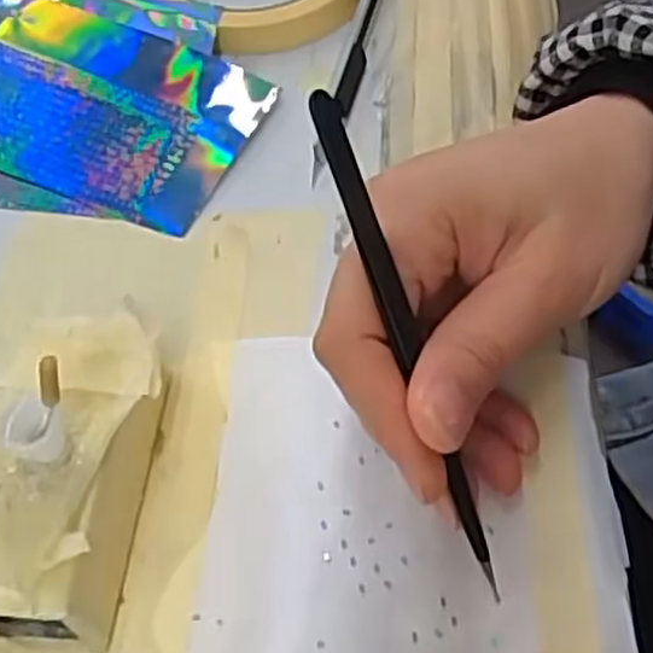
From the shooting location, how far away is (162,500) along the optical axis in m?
0.259

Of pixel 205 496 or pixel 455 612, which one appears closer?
pixel 455 612

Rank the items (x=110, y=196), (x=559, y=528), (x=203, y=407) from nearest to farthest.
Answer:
(x=559, y=528)
(x=203, y=407)
(x=110, y=196)

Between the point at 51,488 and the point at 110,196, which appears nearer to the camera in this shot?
the point at 51,488

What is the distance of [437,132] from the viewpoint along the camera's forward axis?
1.029 ft

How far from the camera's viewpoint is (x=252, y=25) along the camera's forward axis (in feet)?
1.123

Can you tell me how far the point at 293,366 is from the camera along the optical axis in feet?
0.907

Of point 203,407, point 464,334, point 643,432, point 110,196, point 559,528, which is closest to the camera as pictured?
point 464,334

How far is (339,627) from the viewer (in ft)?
0.777

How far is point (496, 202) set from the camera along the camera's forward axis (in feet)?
0.716

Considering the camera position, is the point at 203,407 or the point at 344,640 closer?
the point at 344,640

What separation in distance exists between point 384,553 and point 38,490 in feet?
0.294

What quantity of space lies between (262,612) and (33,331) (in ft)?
0.328

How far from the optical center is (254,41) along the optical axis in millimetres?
348

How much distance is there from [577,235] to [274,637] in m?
0.128

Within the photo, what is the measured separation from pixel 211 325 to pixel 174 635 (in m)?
0.090

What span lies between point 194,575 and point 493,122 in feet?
0.599

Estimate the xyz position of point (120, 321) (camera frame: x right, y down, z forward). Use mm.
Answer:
(-57, -3, 252)

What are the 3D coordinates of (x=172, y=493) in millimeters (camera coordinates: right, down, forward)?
(-43, 45, 260)

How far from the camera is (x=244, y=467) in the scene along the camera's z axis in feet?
0.856

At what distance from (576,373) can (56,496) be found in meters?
0.147

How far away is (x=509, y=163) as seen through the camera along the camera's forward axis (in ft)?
0.728

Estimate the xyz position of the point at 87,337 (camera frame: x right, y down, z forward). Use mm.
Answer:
(-65, 2, 251)
